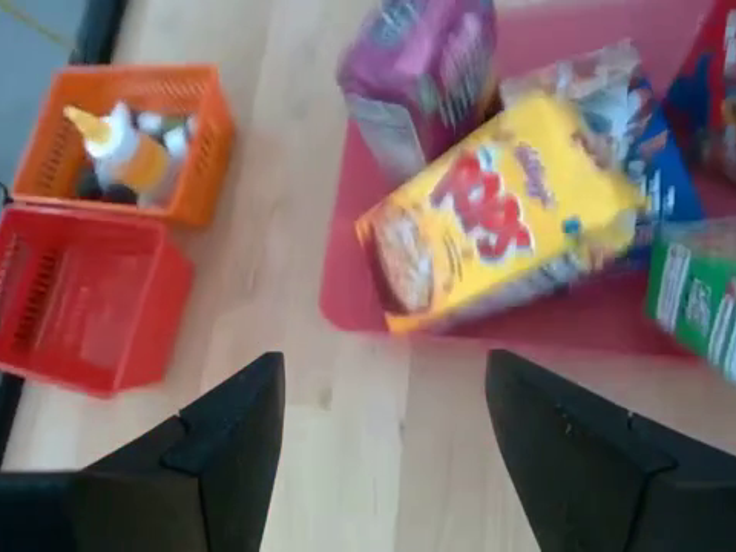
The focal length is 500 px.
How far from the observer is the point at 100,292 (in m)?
0.369

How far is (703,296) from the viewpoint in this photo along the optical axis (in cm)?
20.2

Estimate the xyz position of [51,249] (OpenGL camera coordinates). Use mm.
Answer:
(-250, 21, -375)

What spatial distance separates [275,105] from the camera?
0.380 m

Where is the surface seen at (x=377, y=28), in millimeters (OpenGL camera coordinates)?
(4, 112, -225)

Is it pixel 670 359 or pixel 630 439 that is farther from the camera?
pixel 670 359

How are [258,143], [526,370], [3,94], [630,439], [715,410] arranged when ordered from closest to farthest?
1. [630,439]
2. [526,370]
3. [715,410]
4. [258,143]
5. [3,94]

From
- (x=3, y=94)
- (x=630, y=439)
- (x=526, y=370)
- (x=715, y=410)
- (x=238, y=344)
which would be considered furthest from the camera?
(x=3, y=94)

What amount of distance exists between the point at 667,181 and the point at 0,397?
0.456 metres

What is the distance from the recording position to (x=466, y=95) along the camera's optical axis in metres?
0.247

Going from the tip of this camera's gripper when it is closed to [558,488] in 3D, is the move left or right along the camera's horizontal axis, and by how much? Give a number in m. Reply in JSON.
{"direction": "right", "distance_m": 0.027}

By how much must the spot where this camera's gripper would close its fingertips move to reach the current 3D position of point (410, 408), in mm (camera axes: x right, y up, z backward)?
(21, -57, -182)

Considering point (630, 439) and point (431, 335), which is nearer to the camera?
point (630, 439)

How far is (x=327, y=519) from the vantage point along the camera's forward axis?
0.285 meters

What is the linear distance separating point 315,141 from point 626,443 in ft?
1.071

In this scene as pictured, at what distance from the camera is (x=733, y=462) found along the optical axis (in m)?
0.063

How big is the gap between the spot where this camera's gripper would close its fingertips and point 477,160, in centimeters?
16.0

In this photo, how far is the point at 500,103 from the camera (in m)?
0.290

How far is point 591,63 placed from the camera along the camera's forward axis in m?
0.277

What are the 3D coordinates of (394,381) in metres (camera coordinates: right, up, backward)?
(0.016, -0.063, -0.299)

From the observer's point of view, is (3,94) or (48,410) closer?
(48,410)

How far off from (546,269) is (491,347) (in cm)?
7.9

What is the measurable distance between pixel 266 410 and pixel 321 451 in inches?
8.92

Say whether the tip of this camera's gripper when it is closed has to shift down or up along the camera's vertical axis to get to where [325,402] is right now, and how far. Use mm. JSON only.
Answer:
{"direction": "down", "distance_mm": 58}

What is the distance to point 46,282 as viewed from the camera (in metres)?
0.376

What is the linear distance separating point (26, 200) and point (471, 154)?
1.018 ft

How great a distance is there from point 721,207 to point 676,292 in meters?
0.094
